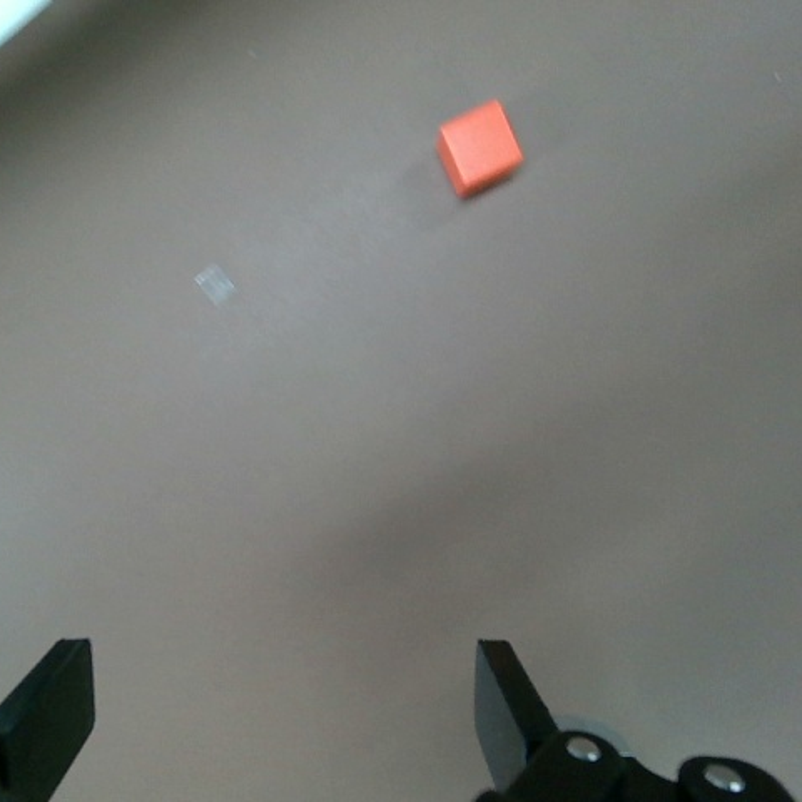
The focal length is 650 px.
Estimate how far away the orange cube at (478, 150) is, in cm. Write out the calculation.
True size ≈ 5.7 cm
Edges: (463, 115), (494, 183)
Size in pixels = √((494 - 463)² + (183 - 115)²) = 75 px
Distance = focal length × true size / size in pixels = 650 × 5.7 / 75 = 49.4 cm
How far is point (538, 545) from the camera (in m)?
0.581
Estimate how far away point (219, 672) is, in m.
0.625
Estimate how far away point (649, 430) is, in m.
0.559
